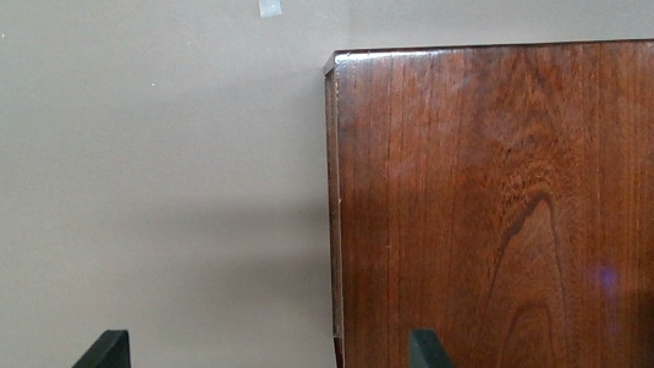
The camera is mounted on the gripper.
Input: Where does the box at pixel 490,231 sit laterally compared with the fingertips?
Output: right by 6.3 in
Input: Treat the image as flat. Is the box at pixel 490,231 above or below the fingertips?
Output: above
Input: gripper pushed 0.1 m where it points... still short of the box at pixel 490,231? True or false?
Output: true
